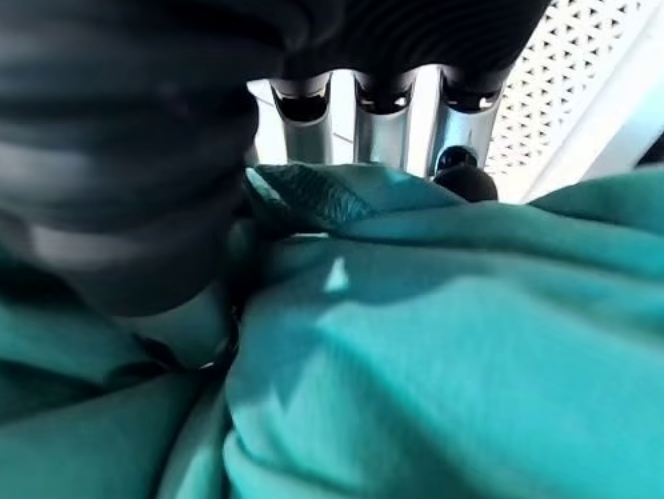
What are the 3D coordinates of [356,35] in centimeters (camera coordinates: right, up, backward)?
(0.4, 3.7, -7.8)

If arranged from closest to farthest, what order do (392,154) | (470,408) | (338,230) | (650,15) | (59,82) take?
(59,82) < (470,408) < (338,230) < (392,154) < (650,15)

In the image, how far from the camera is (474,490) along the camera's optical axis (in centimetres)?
6.7

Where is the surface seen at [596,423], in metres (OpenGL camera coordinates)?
(0.042, -0.028, -0.064)

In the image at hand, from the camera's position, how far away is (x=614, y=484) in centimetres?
6.0

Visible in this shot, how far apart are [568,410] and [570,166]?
0.39 m

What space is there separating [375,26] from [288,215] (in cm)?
4.2

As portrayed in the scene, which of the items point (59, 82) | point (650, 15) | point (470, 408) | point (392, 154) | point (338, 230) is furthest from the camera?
point (650, 15)

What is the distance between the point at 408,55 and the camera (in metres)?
0.09

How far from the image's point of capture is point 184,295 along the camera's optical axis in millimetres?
79

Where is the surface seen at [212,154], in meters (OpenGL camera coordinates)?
(-0.018, 0.014, -0.066)

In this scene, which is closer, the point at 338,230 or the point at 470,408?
the point at 470,408

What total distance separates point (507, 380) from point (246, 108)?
64 mm

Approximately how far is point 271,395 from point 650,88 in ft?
1.30

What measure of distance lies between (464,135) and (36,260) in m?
0.10

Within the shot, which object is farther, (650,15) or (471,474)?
(650,15)

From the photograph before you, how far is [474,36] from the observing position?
0.267 feet

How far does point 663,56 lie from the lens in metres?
0.33

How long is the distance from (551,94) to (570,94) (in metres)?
0.01

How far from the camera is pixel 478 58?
3.45 inches

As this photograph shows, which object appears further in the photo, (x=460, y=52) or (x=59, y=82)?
(x=460, y=52)

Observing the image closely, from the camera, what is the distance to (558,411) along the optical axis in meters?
0.07

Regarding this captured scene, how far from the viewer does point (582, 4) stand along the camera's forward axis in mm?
337
